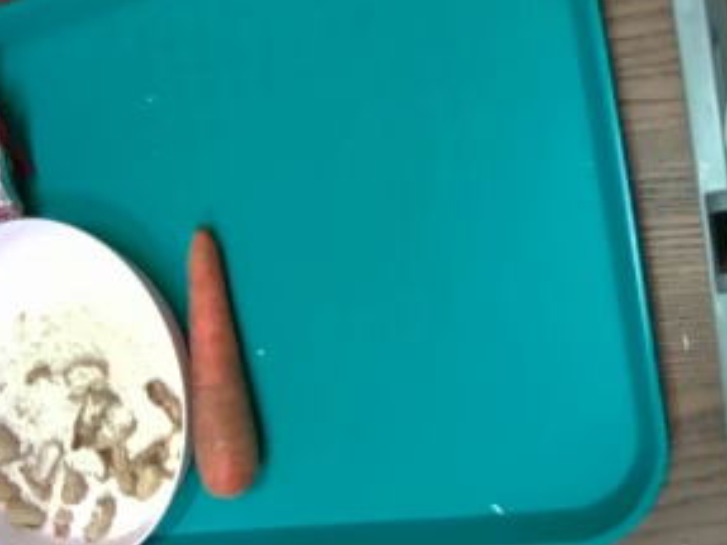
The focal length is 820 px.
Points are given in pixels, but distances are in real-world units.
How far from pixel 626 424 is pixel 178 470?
22.0 centimetres

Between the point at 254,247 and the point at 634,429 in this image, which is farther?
the point at 254,247

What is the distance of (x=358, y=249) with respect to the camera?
389mm

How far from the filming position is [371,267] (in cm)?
38.6

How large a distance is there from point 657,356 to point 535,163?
97 millimetres

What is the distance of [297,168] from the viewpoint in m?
0.403

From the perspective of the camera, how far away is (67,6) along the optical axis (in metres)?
0.453

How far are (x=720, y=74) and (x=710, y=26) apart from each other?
0.046ft

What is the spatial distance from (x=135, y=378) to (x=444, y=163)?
0.646ft

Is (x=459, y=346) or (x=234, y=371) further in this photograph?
(x=234, y=371)

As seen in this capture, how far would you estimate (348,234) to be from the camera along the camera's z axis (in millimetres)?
391

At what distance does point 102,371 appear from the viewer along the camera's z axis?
44.4 centimetres

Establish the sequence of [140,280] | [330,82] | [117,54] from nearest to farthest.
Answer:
1. [330,82]
2. [140,280]
3. [117,54]

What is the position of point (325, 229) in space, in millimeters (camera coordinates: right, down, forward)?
(-16, -20, 396)

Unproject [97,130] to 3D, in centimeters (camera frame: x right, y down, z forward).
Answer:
(-13.6, -7.3, 45.6)

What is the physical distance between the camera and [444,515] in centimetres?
37.4

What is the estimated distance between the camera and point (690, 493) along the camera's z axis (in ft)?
1.065

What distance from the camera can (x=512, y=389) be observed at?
0.356 metres

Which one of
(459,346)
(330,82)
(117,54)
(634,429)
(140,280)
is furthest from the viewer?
(117,54)

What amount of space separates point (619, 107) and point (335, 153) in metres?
0.133

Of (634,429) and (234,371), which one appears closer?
(634,429)

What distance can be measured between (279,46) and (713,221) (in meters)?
0.242

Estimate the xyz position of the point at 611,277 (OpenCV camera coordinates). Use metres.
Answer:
(0.104, 0.002, 0.334)
